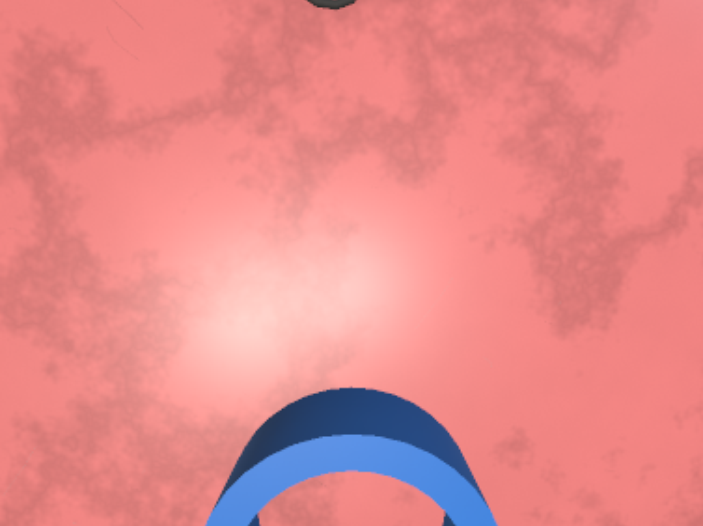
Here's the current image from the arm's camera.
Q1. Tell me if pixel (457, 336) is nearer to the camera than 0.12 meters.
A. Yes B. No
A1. B.

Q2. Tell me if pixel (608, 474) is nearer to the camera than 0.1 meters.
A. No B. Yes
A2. A.

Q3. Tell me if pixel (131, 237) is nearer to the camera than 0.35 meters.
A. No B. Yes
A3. B.

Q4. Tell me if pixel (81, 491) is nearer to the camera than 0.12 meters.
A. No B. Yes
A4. A.

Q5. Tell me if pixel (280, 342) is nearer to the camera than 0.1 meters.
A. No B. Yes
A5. A.

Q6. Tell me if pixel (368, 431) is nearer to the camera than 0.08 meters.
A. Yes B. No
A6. B.

